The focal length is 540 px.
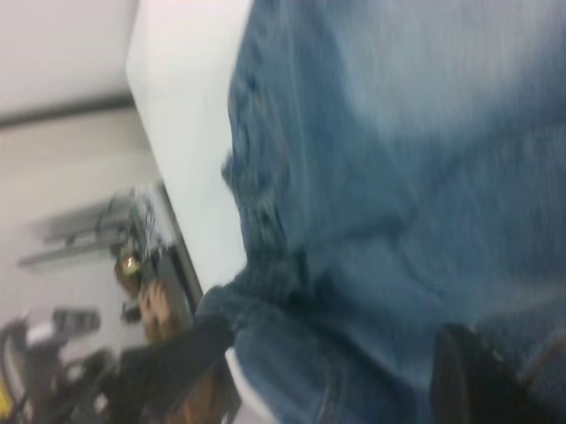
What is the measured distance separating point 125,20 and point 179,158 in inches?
7.76

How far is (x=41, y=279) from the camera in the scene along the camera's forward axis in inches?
76.87

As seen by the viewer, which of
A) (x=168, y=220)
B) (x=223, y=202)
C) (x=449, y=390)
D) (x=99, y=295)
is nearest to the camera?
(x=449, y=390)

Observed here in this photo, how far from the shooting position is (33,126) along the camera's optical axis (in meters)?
0.88

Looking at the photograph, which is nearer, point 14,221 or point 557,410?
point 557,410

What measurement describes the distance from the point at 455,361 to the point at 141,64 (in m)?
0.78

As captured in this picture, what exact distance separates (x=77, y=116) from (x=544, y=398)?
3.021ft

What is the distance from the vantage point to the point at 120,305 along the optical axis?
6.932 feet

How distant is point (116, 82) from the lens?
2.935ft

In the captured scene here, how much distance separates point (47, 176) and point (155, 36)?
325 mm

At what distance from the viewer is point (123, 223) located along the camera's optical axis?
1.77 meters

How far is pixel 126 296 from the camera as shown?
6.957 ft

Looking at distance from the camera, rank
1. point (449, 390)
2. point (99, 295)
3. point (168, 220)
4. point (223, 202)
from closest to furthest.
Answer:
point (449, 390), point (223, 202), point (168, 220), point (99, 295)

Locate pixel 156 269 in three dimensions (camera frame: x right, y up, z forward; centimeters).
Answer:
(-38.5, -17.0, 171.5)

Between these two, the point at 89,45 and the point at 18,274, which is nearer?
the point at 89,45

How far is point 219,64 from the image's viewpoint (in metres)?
0.52

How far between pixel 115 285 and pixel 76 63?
4.789 feet

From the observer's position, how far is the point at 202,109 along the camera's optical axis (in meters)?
0.62

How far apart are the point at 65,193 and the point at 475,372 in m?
0.89

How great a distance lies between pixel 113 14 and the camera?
0.69 meters

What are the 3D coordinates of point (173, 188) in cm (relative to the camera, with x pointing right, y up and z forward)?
(-17.4, 4.7, 89.7)

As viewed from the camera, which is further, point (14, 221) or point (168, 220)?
point (168, 220)

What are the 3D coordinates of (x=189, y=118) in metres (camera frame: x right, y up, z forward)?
(-0.111, 0.123, 0.676)
